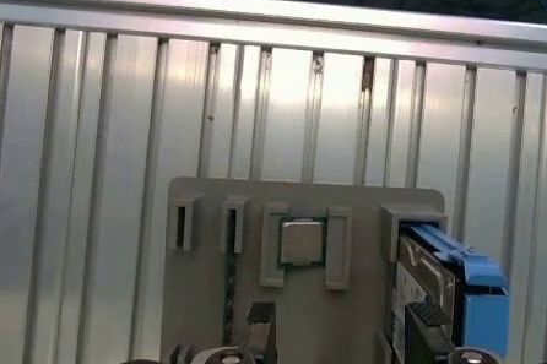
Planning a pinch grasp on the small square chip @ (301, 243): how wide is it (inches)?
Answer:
1.2
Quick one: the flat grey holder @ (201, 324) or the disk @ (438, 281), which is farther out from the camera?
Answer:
flat grey holder
